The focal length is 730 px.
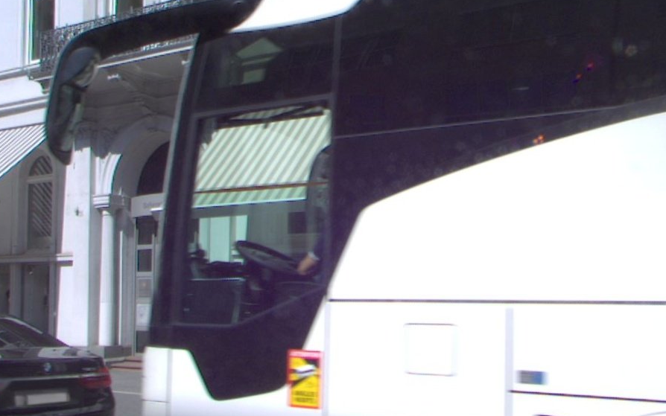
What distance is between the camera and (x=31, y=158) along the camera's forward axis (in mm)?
16867

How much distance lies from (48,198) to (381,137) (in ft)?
51.7

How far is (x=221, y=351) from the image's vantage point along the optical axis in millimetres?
3382

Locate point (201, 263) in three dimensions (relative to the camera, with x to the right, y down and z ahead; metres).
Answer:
(-0.66, 0.27, 3.75)

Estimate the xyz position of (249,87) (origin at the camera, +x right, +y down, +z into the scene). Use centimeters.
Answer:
(-38, -53, 345)

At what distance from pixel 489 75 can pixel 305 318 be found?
1.25 m

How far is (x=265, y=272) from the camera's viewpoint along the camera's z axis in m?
3.63

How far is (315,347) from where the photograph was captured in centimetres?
322

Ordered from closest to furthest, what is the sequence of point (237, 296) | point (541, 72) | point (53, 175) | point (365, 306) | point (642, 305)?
1. point (642, 305)
2. point (541, 72)
3. point (365, 306)
4. point (237, 296)
5. point (53, 175)

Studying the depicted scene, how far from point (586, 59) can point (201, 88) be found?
192 centimetres

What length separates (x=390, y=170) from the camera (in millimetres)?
3081

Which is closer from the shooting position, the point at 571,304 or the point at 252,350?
the point at 571,304

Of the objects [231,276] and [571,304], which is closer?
[571,304]

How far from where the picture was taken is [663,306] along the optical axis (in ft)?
8.44

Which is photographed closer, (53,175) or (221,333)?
(221,333)

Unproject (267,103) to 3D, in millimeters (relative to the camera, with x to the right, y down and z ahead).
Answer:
(-297, -453, 3407)

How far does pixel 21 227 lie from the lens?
16.7 m

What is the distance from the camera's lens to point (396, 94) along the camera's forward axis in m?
3.24

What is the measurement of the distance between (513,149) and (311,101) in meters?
0.99

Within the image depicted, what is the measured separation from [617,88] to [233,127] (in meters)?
1.85

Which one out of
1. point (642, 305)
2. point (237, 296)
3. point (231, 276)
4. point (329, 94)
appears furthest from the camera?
point (231, 276)

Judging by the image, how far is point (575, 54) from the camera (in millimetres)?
2762

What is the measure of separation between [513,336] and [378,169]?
35.2 inches
